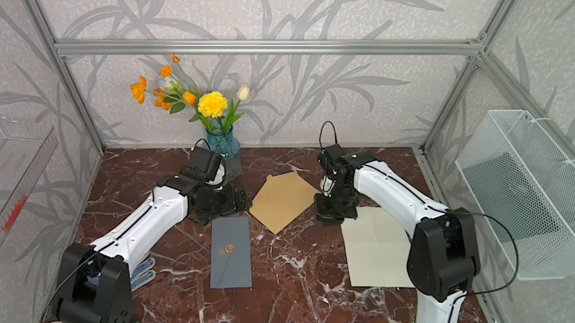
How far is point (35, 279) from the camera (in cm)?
91.7
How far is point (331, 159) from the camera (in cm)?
78.7
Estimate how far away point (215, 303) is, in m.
0.879
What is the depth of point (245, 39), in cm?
96.9
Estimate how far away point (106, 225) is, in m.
1.032
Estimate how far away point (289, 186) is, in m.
1.117
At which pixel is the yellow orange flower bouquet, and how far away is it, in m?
(171, 91), 1.029 m
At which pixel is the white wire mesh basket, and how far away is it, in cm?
(559, 231), 60.7 cm
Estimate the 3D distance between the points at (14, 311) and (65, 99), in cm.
60.9
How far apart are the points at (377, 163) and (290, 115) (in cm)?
54.9
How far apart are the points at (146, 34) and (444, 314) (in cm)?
95.6
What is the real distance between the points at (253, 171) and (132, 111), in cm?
45.8
